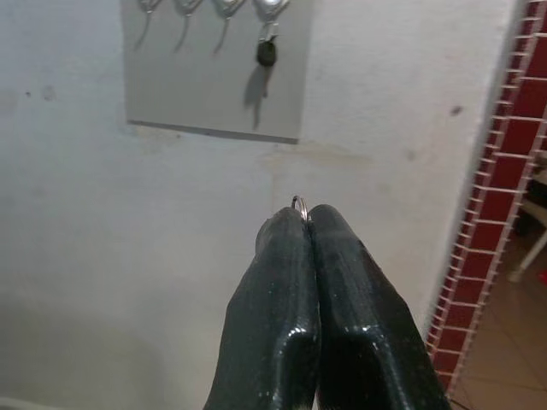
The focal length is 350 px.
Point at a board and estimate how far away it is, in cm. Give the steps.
Position in the image: (214, 77)
Edge pixels: (124, 72), (305, 72)
Apparent size = 305 - 124 = 181 px
Physical size: about 28.3 cm
Depth = focal length * physical size / apparent size = 350 * 28.3 / 181 = 54.7 cm
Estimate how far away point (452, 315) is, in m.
0.601
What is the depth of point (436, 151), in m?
0.536
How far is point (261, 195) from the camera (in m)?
0.585
